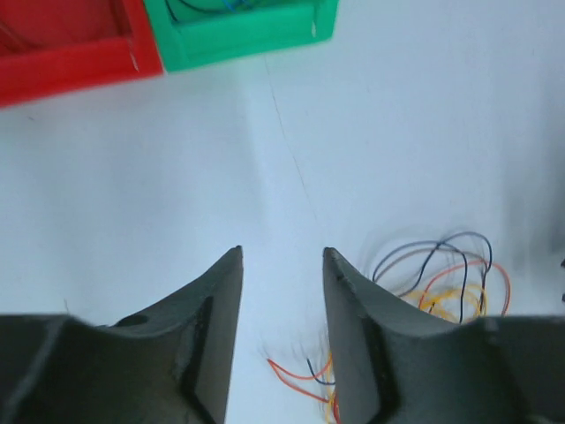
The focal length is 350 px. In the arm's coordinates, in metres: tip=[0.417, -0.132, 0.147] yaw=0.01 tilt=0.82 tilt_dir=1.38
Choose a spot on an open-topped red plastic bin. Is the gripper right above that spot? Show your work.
Open-topped red plastic bin: pixel (57, 62)
Where the gripper would land: (248, 224)
Gap right in the image: about -0.116 m
Gap up in the image: about 0.104 m
Image right, in the arm's axes = (cos(yaw), sin(yaw)) = (cos(0.01), sin(0.01)) = (1.000, 0.010)
Image up, in the arm's axes = (-sin(yaw), cos(yaw)) = (-0.010, 1.000)
Move = gap right * image right + gap up * image up = -0.116 * (1.000, 0.010) + 0.104 * (-0.010, 1.000) = (-0.117, 0.103) m
Target = tip + move = (0.417, -0.132) + (-0.117, 0.103) = (0.300, -0.029) m
Distance to move = sqrt((-0.117)^2 + 0.103^2) = 0.156 m
Lined up (within 0.02 m)? 0.156 >= 0.02, so no
